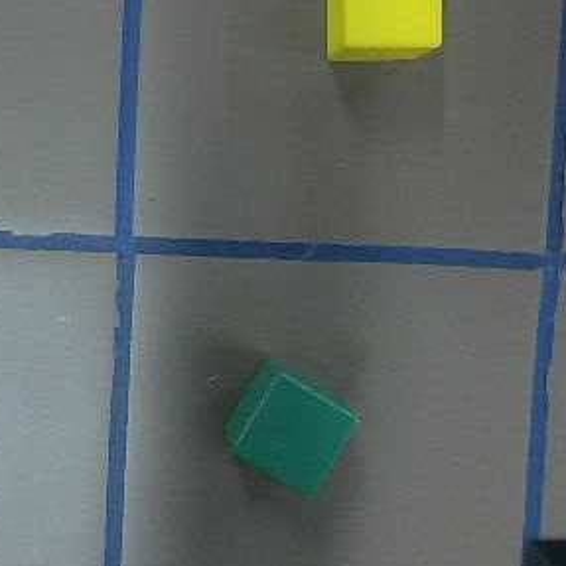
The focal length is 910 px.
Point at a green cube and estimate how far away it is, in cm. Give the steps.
Position in the image: (288, 428)
Opposite edges: (243, 400), (339, 458)
Apparent size = sqrt((339 - 243)**2 + (458 - 400)**2) = 112 px
True size ~ 5.7 cm
Depth = focal length * true size / apparent size = 910 * 5.7 / 112 = 46.3 cm
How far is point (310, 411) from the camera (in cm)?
46.6
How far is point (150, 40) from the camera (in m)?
0.505
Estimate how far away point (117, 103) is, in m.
0.507
